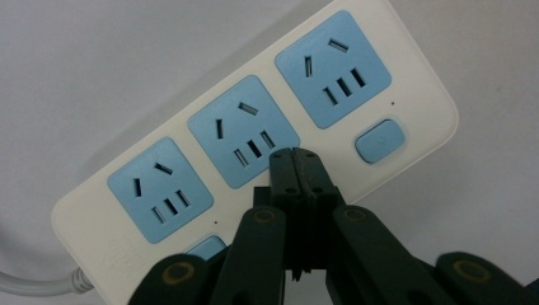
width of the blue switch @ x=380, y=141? 1.2 cm.
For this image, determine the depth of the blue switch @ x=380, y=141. 10.7 cm.
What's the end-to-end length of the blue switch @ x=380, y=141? 1.8 cm.
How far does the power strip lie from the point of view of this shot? 10.7 cm.
